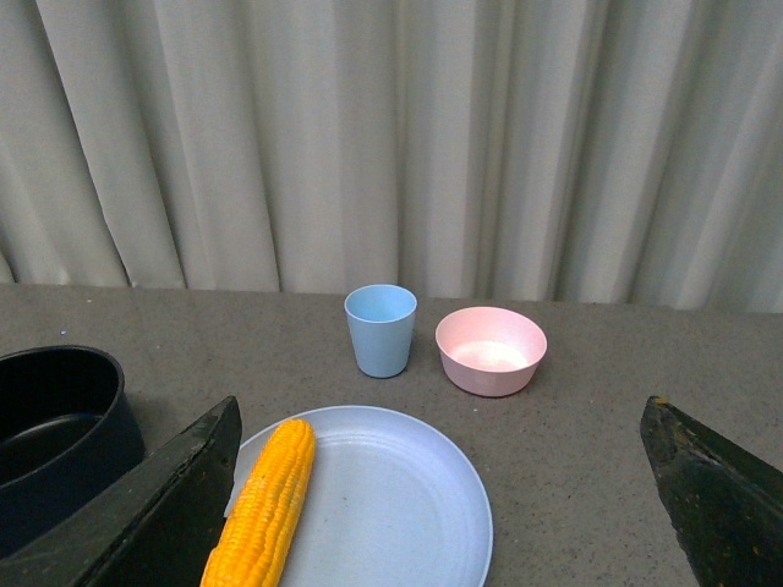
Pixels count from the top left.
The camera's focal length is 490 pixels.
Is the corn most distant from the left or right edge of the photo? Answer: right
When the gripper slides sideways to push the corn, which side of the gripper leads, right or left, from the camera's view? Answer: left
